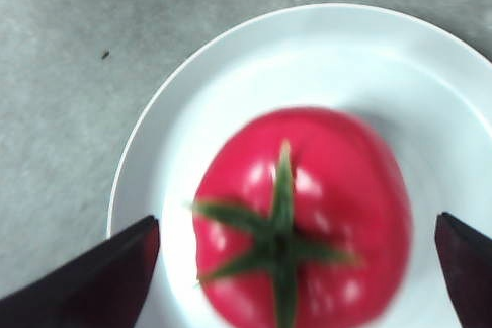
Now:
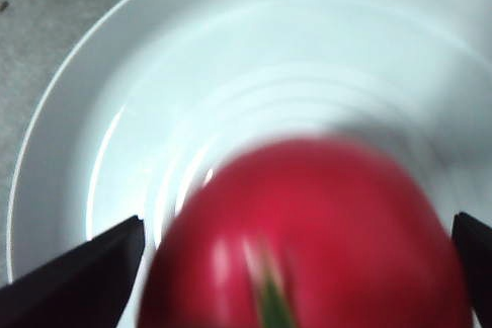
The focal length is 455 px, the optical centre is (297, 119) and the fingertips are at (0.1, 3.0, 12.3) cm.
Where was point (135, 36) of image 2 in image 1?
[205, 76]
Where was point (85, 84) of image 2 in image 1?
[168, 110]
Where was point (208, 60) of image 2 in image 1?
[253, 92]
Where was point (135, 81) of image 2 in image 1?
[201, 108]
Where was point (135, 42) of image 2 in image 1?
[204, 80]
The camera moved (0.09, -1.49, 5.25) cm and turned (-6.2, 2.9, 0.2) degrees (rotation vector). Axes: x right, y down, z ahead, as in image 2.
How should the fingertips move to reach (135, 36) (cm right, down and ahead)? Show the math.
Match in image 1: (205, 76)
Lens distortion: small
Corrected for the turn = (205, 76) rotated by (6.2, -2.9, -0.2) degrees = (179, 25)
Disparity in x = 179 - 135 = 44 px
Pixels from centre = 179 - 297 = -118 px
Depth = (focal length * move right - pixels from centre * move ahead) / disparity = (455 * 0.09 - (-118) * 5.25) / 44 = (40.95 - (-619.5)) / 44 = 660.45 / 44 = 15.0 cm
Right of the camera = (x - centre x) * depth / focal length = (135 - 297) * 15.0 / 455 = -5.3 cm
Down from the camera = (y - centre y) * depth / focal length = (36 - 119) * 15.0 / 455 = -2.7 cm
From the fingertips = (right, down, depth) - fingertips = (-5.3, -2.7, 15.0) - (0.1, 3.0, 12.3) = (-5.4, -5.7, 2.7) cm
If I closed now, would that point be between the fingertips? no
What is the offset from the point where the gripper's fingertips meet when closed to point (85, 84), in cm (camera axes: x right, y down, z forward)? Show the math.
Match in image 1: (168, 110)
Lens distortion: small
Corrected for the turn = (168, 110) rotated by (6.2, -2.9, -0.2) degrees = (141, 60)
Disparity in x = 141 - 85 = 56 px
Pixels from centre = 141 - 297 = -156 px
Depth = (focal length * move right - pixels from centre * move ahead) / disparity = (455 * 0.09 - (-156) * 5.25) / 56 = (40.95 - (-819)) / 56 = 859.95 / 56 = 15.4 cm
Right of the camera = (x - centre x) * depth / focal length = (85 - 297) * 15.4 / 455 = -7.2 cm
Down from the camera = (y - centre y) * depth / focal length = (84 - 119) * 15.4 / 455 = -1.2 cm
From the fingertips = (right, down, depth) - fingertips = (-7.2, -1.2, 15.4) - (0.1, 3.0, 12.3) = (-7.3, -4.2, 3.1) cm
If I closed now, would that point be between the fingertips? no
